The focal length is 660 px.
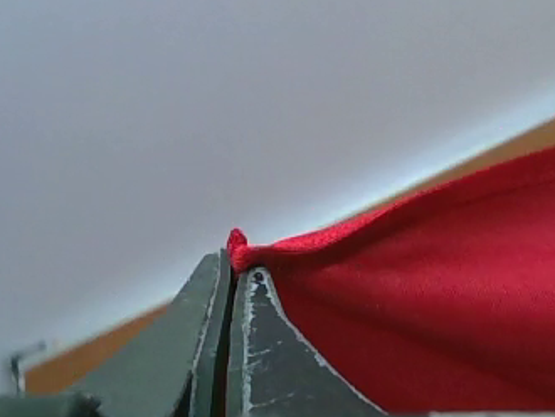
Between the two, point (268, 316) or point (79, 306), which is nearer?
point (268, 316)

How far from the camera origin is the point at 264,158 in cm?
83.1

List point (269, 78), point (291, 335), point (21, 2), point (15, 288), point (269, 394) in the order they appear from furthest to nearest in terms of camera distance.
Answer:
1. point (15, 288)
2. point (269, 78)
3. point (21, 2)
4. point (291, 335)
5. point (269, 394)

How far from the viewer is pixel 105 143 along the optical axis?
745 millimetres

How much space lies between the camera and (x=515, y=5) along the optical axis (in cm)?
82.2

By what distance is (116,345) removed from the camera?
0.83 meters

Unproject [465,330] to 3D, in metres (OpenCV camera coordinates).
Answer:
(0.043, 0.028, 0.154)

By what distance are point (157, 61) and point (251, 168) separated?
19.4cm

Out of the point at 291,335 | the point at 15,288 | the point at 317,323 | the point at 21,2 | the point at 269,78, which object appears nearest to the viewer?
the point at 291,335

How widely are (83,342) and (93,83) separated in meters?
0.35

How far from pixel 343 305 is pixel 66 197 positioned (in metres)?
0.67

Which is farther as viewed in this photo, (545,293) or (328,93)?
(328,93)

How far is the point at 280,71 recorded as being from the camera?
2.509 ft

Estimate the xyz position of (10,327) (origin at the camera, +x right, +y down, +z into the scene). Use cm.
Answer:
(-34.8, 15.4, 86.1)

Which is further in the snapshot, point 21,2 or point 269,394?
point 21,2

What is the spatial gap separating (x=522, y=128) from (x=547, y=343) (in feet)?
2.67

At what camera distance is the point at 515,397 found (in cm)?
16.1

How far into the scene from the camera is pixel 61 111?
705mm

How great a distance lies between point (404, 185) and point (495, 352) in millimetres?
758

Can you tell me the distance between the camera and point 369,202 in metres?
0.90

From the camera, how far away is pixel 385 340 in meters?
0.16

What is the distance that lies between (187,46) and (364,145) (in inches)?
11.23

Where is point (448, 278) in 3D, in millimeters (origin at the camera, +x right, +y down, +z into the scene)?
(40, 16, 155)
